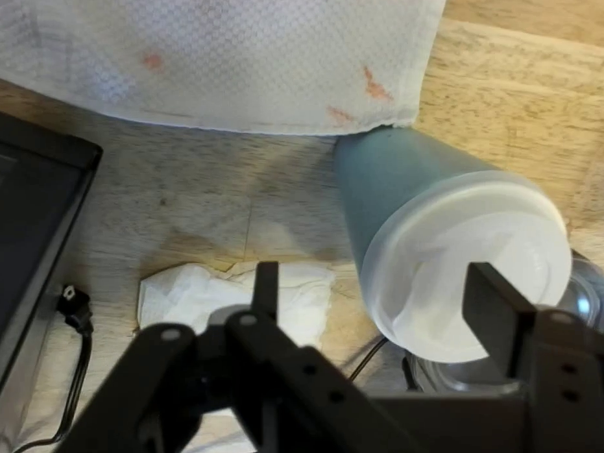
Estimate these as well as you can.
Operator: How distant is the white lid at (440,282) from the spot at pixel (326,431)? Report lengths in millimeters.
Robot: I'd say 127 mm.
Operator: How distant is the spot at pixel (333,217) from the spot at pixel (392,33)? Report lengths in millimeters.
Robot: I'd say 126 mm.
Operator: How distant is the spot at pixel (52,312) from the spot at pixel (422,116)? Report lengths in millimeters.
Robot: I'd say 269 mm.
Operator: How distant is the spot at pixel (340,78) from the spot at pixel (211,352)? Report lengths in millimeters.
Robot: I'd say 212 mm.
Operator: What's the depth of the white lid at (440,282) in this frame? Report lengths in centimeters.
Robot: 19.4 cm from the camera.
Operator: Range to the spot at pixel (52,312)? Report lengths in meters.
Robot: Maybe 0.296 m.
